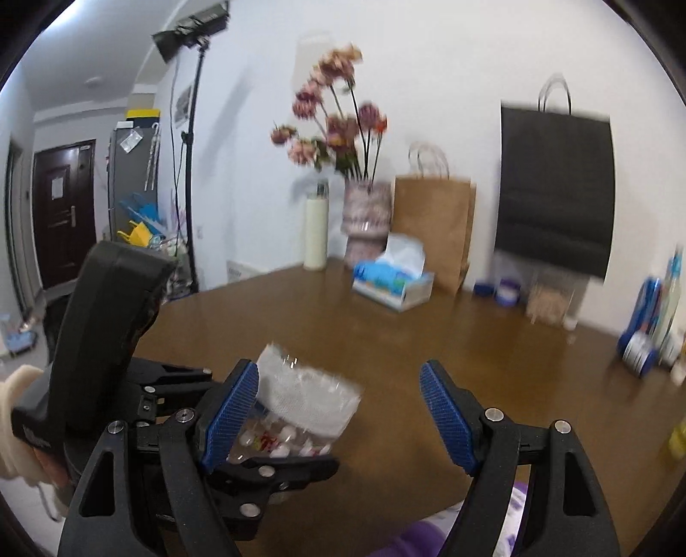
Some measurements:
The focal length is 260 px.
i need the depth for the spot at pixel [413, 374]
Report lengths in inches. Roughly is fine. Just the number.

12

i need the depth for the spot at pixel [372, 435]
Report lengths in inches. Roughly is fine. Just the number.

8

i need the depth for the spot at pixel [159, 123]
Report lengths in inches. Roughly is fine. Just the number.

72

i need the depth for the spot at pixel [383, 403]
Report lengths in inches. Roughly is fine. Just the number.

10

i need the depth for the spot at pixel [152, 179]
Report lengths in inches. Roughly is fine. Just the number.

78

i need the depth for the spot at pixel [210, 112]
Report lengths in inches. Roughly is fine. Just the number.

46

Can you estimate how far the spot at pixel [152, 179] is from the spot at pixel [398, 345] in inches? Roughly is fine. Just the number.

111

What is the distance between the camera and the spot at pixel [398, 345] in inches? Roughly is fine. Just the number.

14

